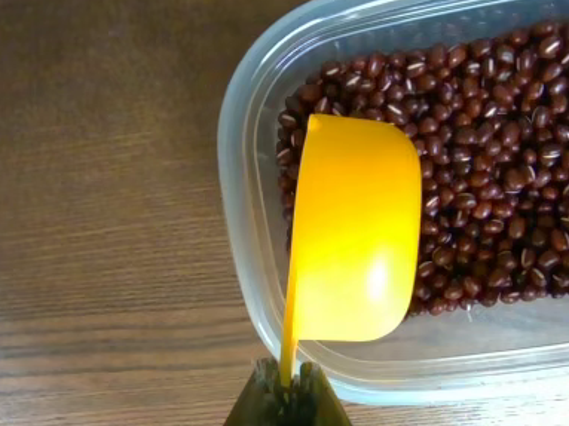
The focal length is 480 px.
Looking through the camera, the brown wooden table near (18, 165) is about 21 cm away.
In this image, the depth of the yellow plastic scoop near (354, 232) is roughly 11 cm.
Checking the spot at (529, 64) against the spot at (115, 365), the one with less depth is the spot at (529, 64).
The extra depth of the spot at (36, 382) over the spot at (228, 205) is 10 cm.
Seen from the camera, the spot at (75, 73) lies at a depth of 21 cm.
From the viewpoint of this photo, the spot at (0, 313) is 23 cm away.
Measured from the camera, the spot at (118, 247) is 22 cm away.
